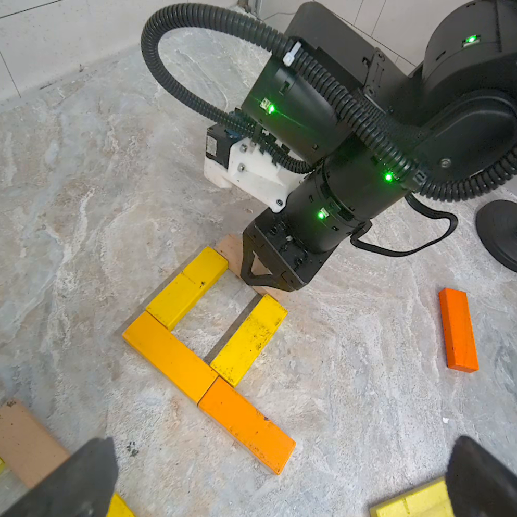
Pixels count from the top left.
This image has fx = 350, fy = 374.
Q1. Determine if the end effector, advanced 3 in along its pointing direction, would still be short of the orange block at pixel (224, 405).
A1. yes

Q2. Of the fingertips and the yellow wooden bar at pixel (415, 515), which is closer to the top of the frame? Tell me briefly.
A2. The fingertips are closer to the top edge than the yellow wooden bar at pixel (415, 515).

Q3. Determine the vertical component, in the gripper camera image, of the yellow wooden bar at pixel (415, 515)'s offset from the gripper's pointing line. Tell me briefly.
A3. Move 9.1 in down.

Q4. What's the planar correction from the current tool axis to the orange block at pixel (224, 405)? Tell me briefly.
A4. The gripper should go 1.9 in left and 6.3 in down.

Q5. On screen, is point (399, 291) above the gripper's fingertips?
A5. Yes.

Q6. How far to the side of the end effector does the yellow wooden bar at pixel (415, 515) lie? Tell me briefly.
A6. Looks like 4.5 in right.

